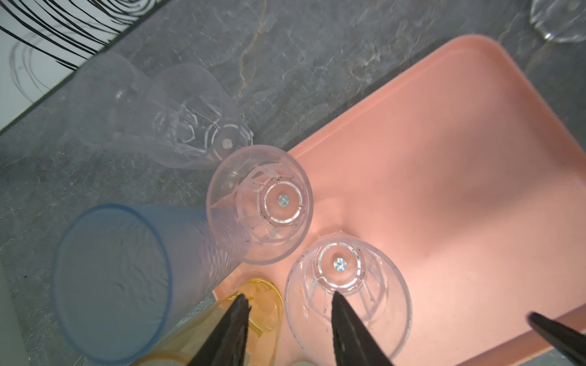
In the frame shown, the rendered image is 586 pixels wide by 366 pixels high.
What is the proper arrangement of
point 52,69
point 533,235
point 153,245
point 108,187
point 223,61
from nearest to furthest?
point 153,245, point 533,235, point 223,61, point 108,187, point 52,69

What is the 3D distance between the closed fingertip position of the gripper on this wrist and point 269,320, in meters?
0.174

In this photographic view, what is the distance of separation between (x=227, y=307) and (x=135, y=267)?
106 millimetres

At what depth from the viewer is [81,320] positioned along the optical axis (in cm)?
12.3

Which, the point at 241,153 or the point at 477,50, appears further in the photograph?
the point at 477,50

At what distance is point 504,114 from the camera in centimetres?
20.4

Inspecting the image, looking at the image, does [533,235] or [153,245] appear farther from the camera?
[533,235]

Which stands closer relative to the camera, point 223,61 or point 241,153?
point 241,153

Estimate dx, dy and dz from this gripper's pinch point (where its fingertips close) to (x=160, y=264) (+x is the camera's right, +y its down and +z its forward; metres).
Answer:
(-0.070, -0.011, 0.016)

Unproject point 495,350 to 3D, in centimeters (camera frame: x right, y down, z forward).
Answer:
(19.6, 14.7, 19.6)

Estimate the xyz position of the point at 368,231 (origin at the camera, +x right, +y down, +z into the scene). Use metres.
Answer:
(0.084, 0.046, 0.223)

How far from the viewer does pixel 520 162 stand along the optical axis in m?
0.200

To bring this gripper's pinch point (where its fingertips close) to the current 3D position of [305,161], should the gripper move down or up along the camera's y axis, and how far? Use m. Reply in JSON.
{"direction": "up", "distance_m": 0.077}

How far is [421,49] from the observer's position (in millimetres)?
225

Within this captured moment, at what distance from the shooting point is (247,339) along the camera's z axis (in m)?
0.244

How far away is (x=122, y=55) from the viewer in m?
0.301

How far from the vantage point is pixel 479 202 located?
0.205 m

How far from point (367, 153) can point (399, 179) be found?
0.140 ft

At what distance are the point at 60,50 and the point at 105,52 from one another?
3.02 inches

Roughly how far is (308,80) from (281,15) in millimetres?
90

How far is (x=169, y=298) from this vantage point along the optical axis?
108mm

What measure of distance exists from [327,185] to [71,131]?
39.1 cm

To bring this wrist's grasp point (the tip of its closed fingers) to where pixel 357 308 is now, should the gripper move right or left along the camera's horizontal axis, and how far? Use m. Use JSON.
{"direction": "right", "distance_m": 0.069}

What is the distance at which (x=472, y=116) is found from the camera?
8.25 inches

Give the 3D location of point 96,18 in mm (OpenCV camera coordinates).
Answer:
(-291, -235, 307)

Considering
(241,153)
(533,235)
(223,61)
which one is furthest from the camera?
(223,61)

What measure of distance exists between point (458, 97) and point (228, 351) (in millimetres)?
279
